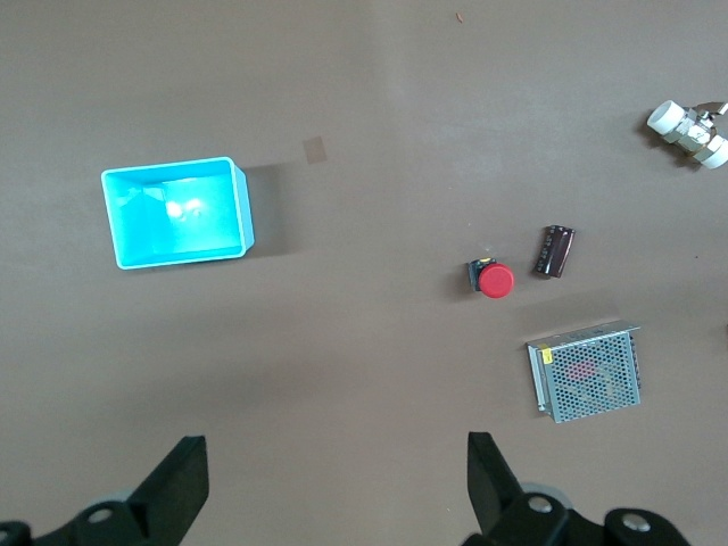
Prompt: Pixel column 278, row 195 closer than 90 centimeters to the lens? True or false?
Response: True

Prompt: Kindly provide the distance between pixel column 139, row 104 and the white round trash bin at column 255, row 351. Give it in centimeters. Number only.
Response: Not in frame

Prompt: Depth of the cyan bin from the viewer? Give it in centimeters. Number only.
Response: 51.1

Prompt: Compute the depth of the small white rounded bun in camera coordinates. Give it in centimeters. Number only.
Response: No small white rounded bun visible

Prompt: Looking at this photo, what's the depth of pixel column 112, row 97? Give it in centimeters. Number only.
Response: 52.6

